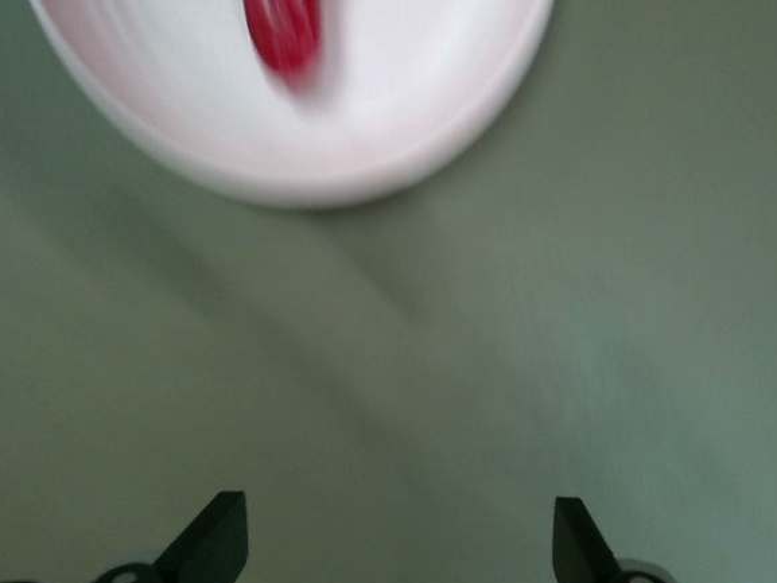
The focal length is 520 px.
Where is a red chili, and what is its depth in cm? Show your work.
Pixel: (284, 32)
Endpoints: (253, 43), (321, 43)
Size in pixels = 321 - 253 = 68 px
True size ≈ 2.4 cm
Distance from the camera = focal length · true size / size in pixels = 520 · 2.4 / 68 = 18.4 cm
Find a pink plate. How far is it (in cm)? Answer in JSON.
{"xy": [404, 121], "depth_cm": 21.3}
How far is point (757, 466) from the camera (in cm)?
28.0
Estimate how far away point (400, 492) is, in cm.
27.9
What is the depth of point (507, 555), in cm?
29.1
